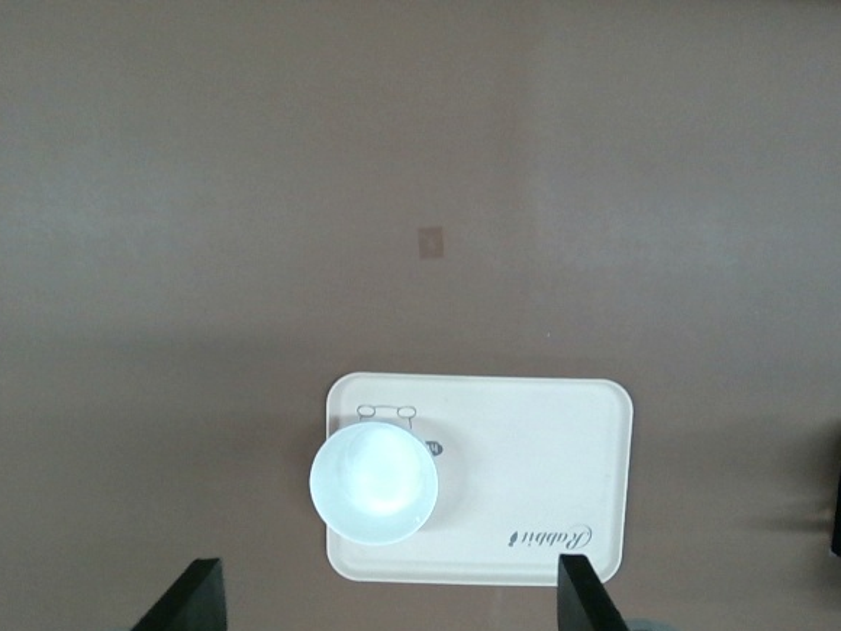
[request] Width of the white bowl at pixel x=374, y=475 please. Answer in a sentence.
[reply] The real width of the white bowl at pixel x=374, y=475 is roughly 11.8 centimetres.
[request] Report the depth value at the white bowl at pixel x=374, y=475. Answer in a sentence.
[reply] Measured from the camera, the white bowl at pixel x=374, y=475 is 56.3 centimetres away.
